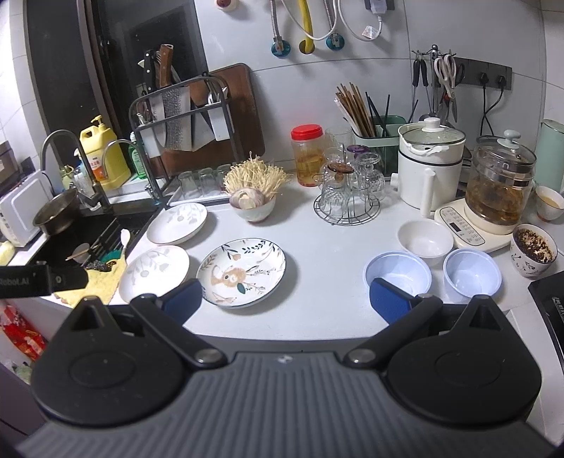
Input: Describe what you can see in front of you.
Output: I see a white counter against a tiled wall, holding patterned plates, small bowls, glass mugs on a wire stand, a jar with a red lid, a white pot and a glass kettle, with a dark sink on the left.
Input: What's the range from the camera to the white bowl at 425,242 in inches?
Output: 19.9 inches
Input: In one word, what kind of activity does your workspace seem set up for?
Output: Cooking
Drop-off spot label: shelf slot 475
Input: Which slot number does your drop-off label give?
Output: Shelf slot 475
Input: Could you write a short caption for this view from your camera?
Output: A busy kitchen counter with plates, bowls, a knife rack and a sink, seen from above a black gripper.
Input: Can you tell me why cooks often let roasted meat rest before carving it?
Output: Resting helps the meat hold on to its juices, so less runs out when it is cut.
